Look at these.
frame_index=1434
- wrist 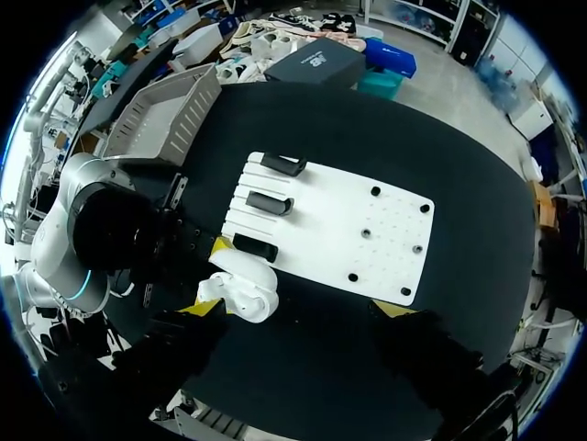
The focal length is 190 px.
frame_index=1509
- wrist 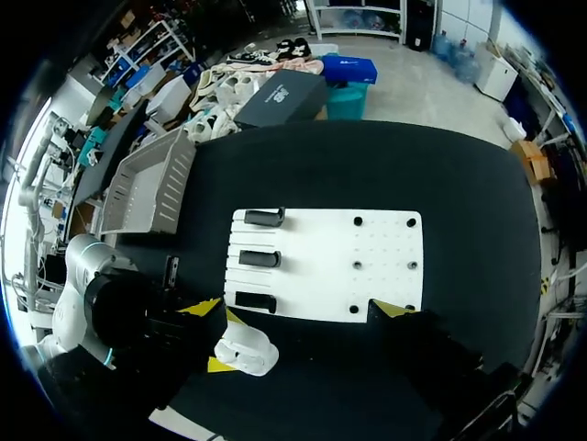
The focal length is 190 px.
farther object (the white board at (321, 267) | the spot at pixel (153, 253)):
the spot at pixel (153, 253)
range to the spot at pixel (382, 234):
25 cm
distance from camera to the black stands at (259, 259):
26 cm
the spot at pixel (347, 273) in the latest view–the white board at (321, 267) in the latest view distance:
4 cm
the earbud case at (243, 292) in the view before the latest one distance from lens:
11 cm
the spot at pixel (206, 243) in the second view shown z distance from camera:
33 cm
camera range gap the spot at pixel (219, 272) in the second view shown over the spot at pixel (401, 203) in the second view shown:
4 cm
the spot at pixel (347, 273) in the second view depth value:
25 cm
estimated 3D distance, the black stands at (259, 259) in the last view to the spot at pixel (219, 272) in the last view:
10 cm
